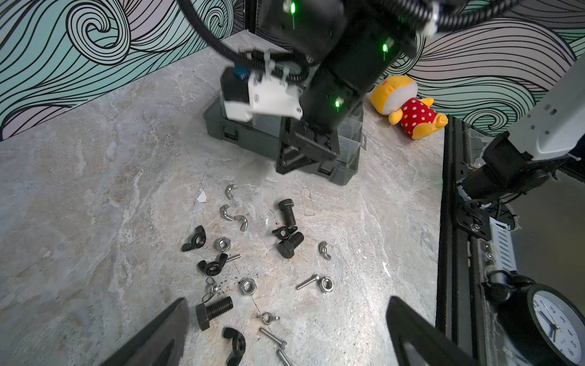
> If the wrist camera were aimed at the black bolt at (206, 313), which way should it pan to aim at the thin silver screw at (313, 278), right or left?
Right.
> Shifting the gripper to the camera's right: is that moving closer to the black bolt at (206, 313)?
No.
